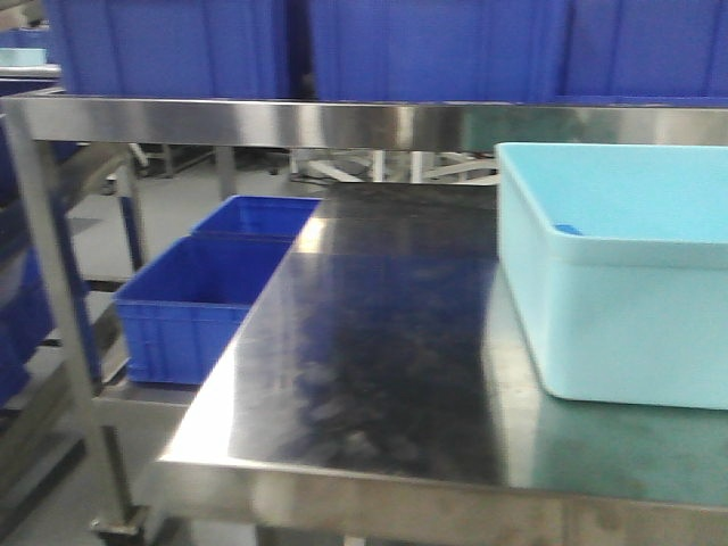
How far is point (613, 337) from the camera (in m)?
0.288
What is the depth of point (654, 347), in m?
0.289
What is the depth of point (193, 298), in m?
1.274
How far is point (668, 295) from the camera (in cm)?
27.7
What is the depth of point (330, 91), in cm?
78.4
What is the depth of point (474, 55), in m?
0.751
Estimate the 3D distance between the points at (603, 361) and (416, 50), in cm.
58.3
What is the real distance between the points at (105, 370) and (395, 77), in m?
0.735
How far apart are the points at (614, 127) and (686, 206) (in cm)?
23.9
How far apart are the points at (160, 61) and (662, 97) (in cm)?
73.2
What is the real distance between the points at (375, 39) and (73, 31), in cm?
42.3
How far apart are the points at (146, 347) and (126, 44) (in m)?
0.494
